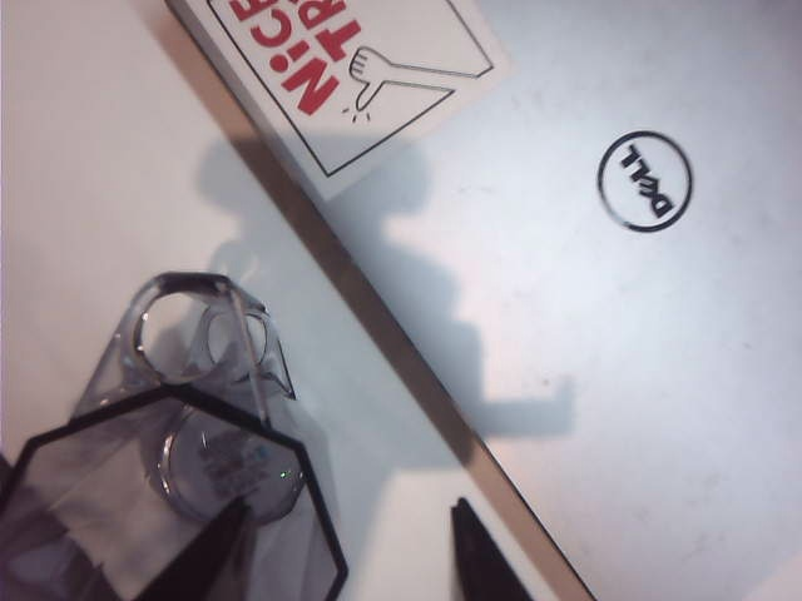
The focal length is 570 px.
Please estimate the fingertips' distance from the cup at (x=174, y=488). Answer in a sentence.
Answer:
Measured from the fingertips, the cup at (x=174, y=488) is 15.6 centimetres away.
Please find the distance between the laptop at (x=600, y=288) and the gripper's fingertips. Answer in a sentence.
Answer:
The separation between the fingertips and the laptop at (x=600, y=288) measures 16.0 centimetres.
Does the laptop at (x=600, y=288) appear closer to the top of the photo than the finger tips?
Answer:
Yes.
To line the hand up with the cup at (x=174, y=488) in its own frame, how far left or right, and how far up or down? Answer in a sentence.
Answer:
To line the gripper up with the cup at (x=174, y=488) in its own frame, it should move 8.4 centimetres left and 9.9 centimetres down.
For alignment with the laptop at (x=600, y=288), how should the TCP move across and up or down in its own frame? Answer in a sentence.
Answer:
The alignment correction needed for the laptop at (x=600, y=288) in the tool frame is 8.2 centimetres right and 3.3 centimetres down.
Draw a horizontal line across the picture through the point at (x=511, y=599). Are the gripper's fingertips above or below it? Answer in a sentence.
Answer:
In the picture, the gripper's fingertips are above the point at (x=511, y=599).
